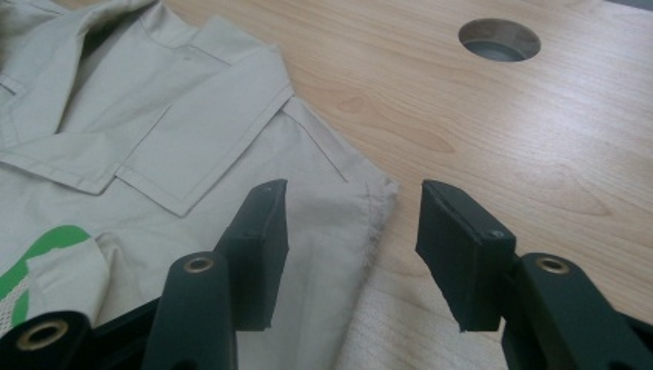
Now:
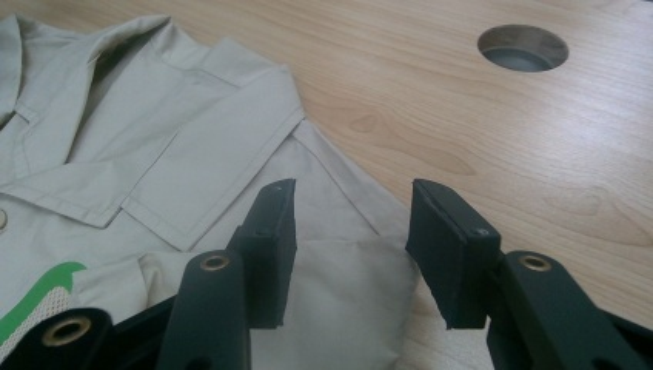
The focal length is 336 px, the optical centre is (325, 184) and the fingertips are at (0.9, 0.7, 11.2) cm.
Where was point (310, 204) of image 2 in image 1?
[299, 169]
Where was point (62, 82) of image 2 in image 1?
[49, 56]
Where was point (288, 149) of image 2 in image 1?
[279, 122]
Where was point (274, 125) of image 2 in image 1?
[265, 101]
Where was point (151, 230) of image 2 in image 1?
[147, 196]
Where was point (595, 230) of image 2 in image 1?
[559, 202]
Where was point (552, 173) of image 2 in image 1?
[523, 152]
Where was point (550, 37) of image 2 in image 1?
[525, 32]
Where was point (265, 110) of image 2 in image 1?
[256, 86]
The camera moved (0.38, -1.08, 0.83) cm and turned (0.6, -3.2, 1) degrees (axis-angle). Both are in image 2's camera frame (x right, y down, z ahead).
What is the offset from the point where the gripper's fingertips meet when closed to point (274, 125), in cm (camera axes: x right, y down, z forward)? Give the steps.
Same point in image 1: (265, 101)
Lens distortion: small
With the camera's turn undone = (265, 101) rotated by (-0.6, 3.2, -1) degrees = (283, 106)
Disparity in y = 106 - 125 = -19 px
Pixels from centre = 106 - 184 = -78 px
Depth = (focal length * move down - pixels from centre * move ahead) / disparity = (336 * (-1.08) - (-78) * 0.83) / (-19) = (-362.88 - (-64.74)) / (-19) = -298.14 / (-19) = 15.7 cm
Right of the camera = (x - centre x) * depth / focal length = (274 - 325) * 15.7 / 336 = -2.4 cm
Down from the camera = (y - centre y) * depth / focal length = (125 - 184) * 15.7 / 336 = -2.8 cm
Offset = (right, down, depth) - fingertips = (-2.4, -2.8, 15.7) - (0.9, 0.7, 11.2) = (-3.3, -3.5, 4.5) cm
Between the fingers? no
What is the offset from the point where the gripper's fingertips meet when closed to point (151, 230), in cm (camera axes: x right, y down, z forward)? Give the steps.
Same point in image 1: (147, 196)
Lens distortion: small
With the camera's turn undone = (147, 196) rotated by (-0.6, 3.2, -1) degrees = (171, 202)
Disparity in y = 202 - 230 = -28 px
Pixels from centre = 202 - 184 = 18 px
Depth = (focal length * move down - pixels from centre * move ahead) / disparity = (336 * (-1.08) - 18 * 0.83) / (-28) = (-362.88 - 14.94) / (-28) = -377.82 / (-28) = 13.5 cm
Right of the camera = (x - centre x) * depth / focal length = (151 - 325) * 13.5 / 336 = -7.0 cm
Down from the camera = (y - centre y) * depth / focal length = (230 - 184) * 13.5 / 336 = 1.8 cm
Offset = (right, down, depth) - fingertips = (-7.0, 1.8, 13.5) - (0.9, 0.7, 11.2) = (-7.9, 1.1, 2.3) cm
Between the fingers? no
